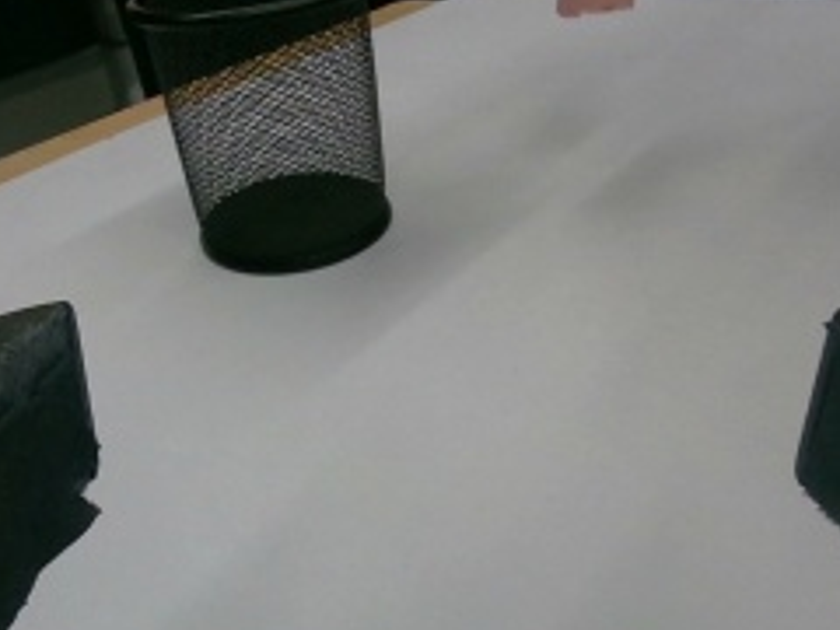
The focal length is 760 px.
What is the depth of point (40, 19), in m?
1.678
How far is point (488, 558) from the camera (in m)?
0.185
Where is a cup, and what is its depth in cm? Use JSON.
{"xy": [253, 26], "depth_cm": 24.8}
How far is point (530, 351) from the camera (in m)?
0.249
